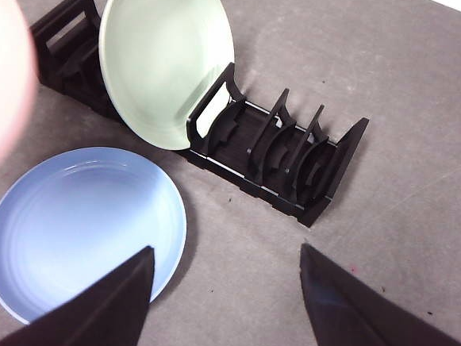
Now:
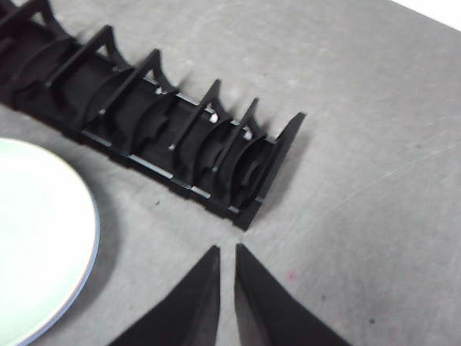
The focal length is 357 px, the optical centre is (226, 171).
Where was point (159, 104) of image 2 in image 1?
[230, 111]
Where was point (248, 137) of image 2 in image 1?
[311, 141]
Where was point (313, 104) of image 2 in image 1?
[370, 109]
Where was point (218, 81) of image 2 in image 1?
[286, 91]
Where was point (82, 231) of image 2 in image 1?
[168, 222]
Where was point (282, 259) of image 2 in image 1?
[344, 253]
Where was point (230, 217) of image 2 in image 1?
[296, 214]
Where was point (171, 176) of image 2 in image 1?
[243, 176]
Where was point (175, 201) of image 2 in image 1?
[246, 199]
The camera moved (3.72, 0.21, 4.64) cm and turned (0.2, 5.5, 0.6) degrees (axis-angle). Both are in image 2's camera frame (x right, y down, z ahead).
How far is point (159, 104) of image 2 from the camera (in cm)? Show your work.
Match in image 1: (230, 111)
Lens distortion: small
With the camera's turn undone = (230, 111) rotated by (-0.2, -5.5, -0.6) degrees = (195, 112)
Shift in x = 195 - 159 = 36 px
Pixels from centre = 195 - 226 = -31 px
Depth = (focal length · move right - pixels from centre · move ahead) / shift = (357 · 3.72 - (-31) · 4.64) / 36 = (1328.04 - (-143.84)) / 36 = 1471.88 / 36 = 40.9 cm
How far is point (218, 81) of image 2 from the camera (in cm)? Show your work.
Match in image 1: (286, 91)
Lens distortion: small
With the camera's turn undone = (286, 91) rotated by (-0.2, -5.5, -0.6) degrees = (250, 93)
Shift in x = 250 - 218 = 32 px
Pixels from centre = 250 - 226 = 24 px
Depth = (focal length · move right - pixels from centre · move ahead) / shift = (357 · 3.72 - 24 · 4.64) / 32 = (1328.04 - 111.36) / 32 = 1216.68 / 32 = 38.0 cm
